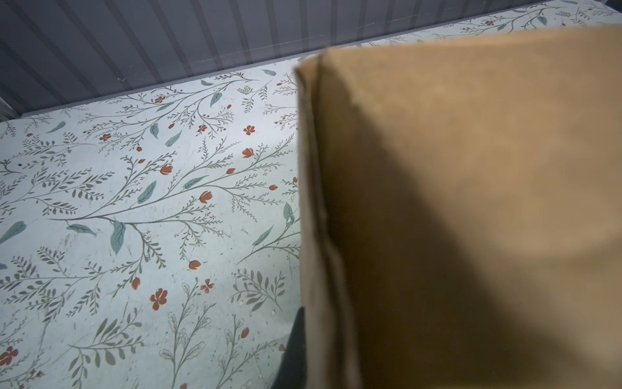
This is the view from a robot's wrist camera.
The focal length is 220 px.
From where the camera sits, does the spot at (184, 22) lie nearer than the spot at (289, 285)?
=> no
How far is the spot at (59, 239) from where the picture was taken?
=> 0.242 m
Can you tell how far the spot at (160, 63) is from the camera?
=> 0.386 m
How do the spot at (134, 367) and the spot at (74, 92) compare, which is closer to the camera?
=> the spot at (134, 367)
